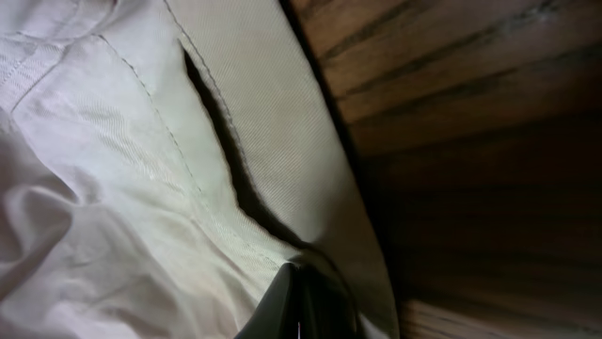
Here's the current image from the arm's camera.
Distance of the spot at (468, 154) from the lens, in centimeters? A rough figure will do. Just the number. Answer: 5
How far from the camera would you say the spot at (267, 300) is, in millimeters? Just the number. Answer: 68
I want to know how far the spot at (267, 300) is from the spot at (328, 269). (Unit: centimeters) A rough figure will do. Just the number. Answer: 3
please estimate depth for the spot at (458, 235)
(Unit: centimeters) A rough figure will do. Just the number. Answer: 6
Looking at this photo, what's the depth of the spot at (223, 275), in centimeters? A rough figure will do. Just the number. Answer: 14
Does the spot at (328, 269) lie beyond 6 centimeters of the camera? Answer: yes
